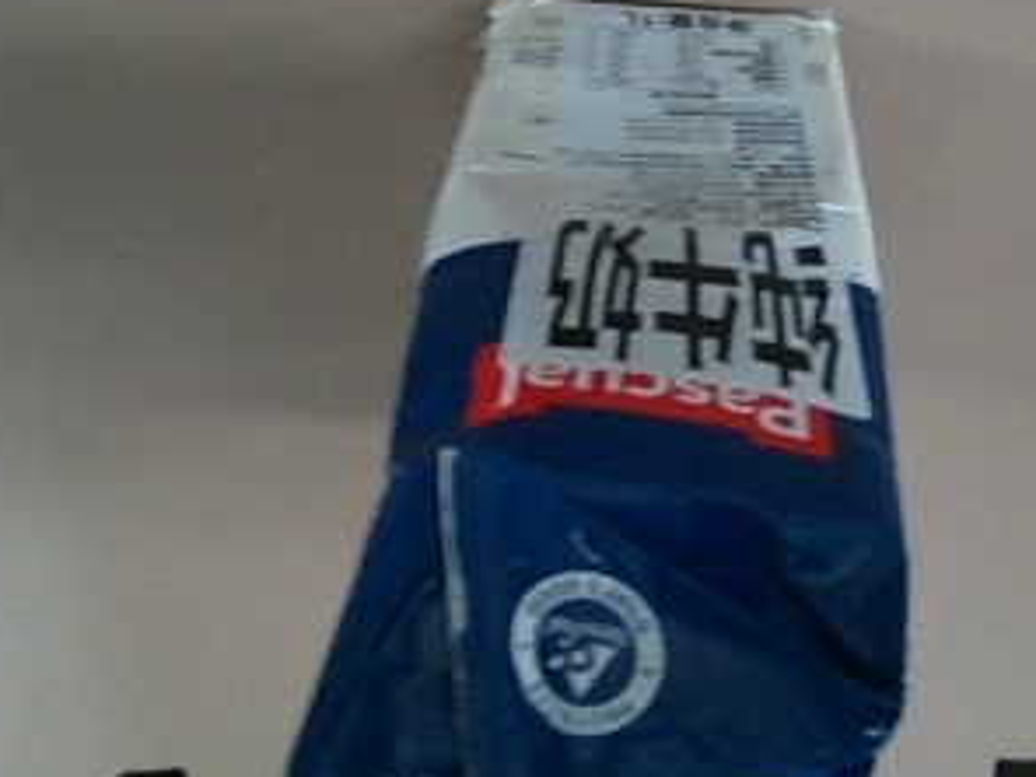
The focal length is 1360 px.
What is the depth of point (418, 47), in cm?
30.1
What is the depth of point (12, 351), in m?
0.344
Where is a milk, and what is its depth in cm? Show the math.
Pixel: (649, 463)
Edge pixels: (376, 520), (905, 637)
Span in pixels = √((905 - 376)² + (637 - 520)²) = 542 px
Actual span ≈ 6.2 cm
Depth = focal length × actual span / span in pixels = 1360 × 6.2 / 542 = 15.6 cm
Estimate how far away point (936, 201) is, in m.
0.325
